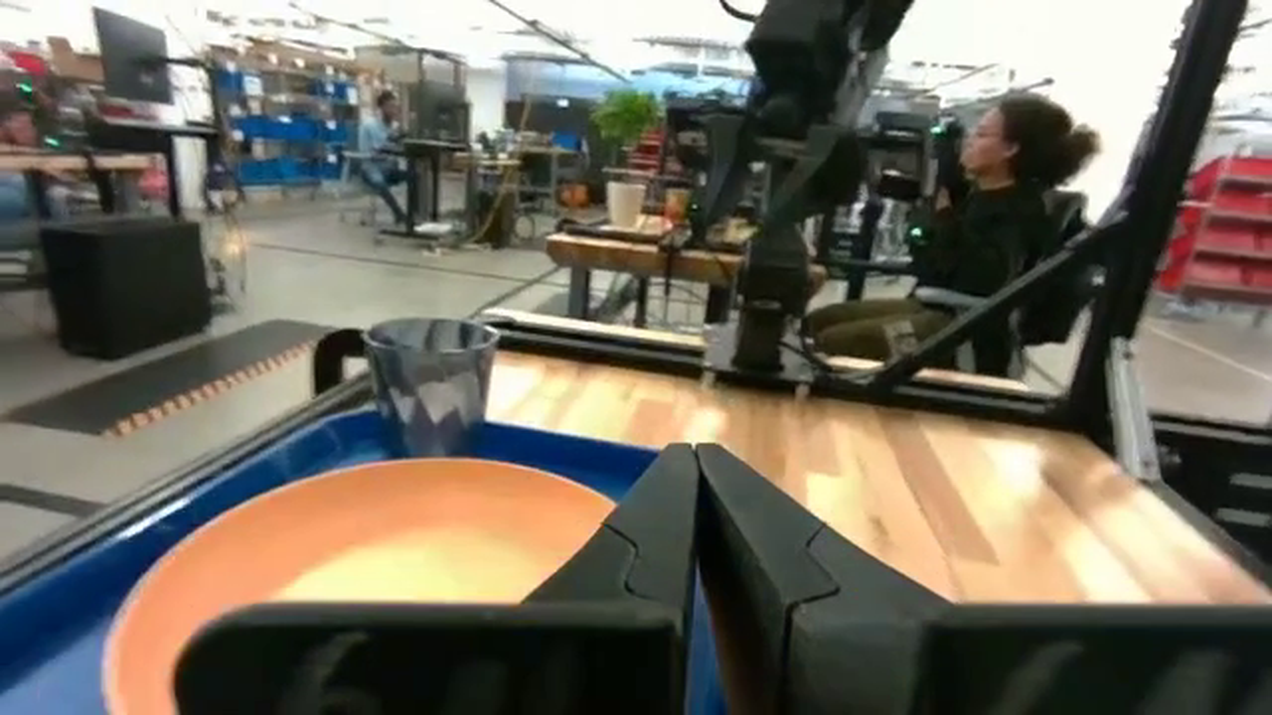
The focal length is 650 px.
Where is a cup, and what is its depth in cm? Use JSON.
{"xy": [430, 356], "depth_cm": 41.9}
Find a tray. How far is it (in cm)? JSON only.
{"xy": [60, 612], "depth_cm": 31.4}
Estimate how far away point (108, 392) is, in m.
2.48
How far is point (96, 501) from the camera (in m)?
1.82
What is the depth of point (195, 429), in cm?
226.3
